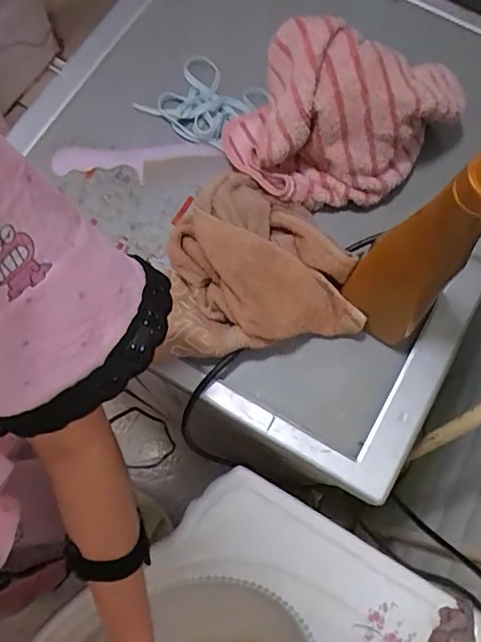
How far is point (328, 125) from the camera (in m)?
0.471
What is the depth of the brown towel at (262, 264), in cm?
52.7
